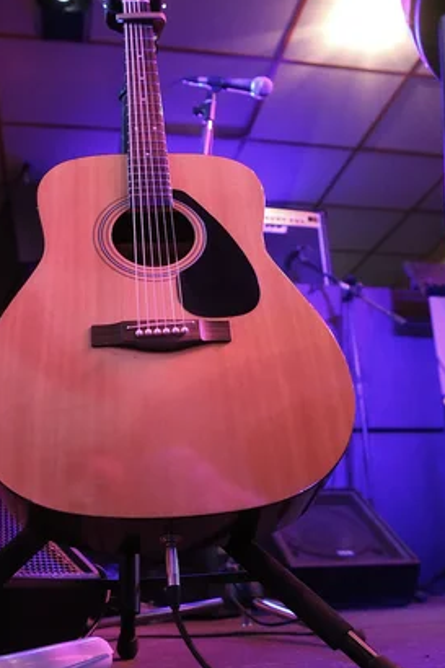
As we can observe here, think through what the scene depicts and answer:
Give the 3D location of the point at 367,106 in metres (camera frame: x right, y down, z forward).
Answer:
(0.75, -1.17, 3.49)

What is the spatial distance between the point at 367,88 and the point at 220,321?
292cm

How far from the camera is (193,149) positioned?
3830 mm

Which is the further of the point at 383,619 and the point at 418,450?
the point at 418,450

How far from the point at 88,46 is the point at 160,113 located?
2124 millimetres

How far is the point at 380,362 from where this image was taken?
3.31 m

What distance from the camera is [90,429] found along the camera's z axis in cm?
69

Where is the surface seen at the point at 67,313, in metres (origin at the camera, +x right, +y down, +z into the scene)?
(-0.19, -0.02, 0.78)

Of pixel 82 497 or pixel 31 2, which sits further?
pixel 31 2

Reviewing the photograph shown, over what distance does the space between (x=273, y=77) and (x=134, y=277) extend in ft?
8.87

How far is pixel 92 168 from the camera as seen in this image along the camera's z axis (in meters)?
0.97

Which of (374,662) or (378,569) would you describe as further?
(378,569)

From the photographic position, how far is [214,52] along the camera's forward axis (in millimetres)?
3078

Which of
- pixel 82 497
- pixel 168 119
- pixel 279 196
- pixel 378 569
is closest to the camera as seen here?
pixel 82 497

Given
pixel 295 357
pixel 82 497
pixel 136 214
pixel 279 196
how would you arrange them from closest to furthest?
pixel 82 497
pixel 295 357
pixel 136 214
pixel 279 196

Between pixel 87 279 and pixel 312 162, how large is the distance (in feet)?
10.9

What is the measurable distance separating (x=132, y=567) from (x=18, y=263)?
9.74ft

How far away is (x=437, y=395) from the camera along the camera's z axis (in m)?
3.31

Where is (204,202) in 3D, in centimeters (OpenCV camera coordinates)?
(-3, -19, 96)

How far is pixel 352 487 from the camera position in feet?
9.15

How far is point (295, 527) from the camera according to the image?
241 centimetres

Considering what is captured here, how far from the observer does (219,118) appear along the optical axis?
350cm

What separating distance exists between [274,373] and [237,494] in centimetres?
15
